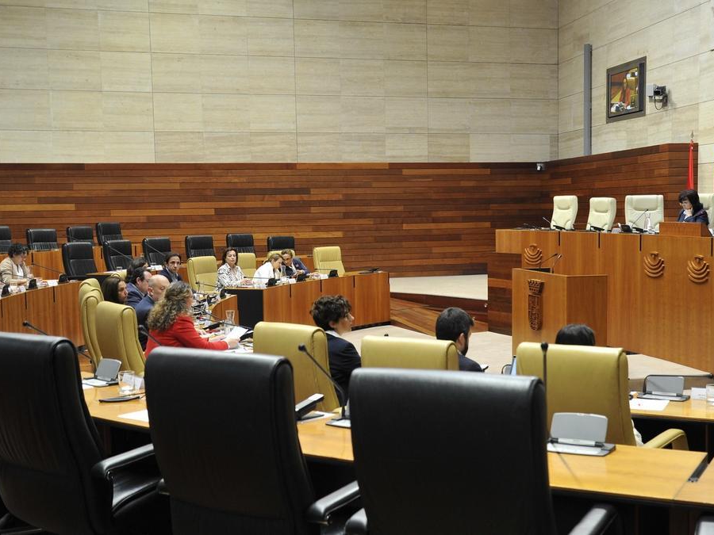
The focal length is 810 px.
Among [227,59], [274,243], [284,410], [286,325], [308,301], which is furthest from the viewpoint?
[227,59]

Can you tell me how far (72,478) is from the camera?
101 inches

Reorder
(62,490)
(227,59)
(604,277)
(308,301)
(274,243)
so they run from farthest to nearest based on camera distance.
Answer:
(227,59), (274,243), (308,301), (604,277), (62,490)

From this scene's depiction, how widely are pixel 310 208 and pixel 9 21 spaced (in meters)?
5.74

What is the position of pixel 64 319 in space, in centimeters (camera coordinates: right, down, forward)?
(-310, 55, 864)

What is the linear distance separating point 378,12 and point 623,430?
12.7 meters

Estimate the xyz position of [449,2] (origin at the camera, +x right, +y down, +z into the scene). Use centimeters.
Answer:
(169, -484, 1476)

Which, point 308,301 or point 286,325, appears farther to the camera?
point 308,301

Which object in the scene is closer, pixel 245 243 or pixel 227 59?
pixel 245 243

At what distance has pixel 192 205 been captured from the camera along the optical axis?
14.0 metres

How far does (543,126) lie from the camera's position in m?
15.2

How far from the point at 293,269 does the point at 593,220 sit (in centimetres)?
377

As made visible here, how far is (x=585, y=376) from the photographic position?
300 cm

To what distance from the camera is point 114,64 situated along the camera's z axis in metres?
13.5

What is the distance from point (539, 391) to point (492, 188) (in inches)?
541

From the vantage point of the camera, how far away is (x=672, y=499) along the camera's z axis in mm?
2044

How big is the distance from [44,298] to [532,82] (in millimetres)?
10164

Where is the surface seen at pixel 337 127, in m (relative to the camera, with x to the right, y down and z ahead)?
(-0.35, -2.51, 14.46)

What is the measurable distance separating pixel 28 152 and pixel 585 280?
9783 mm

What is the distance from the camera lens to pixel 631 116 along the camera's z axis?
41.7 ft

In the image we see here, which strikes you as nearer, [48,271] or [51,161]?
[48,271]

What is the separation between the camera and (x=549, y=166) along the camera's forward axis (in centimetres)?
1519

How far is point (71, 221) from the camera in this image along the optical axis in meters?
13.6
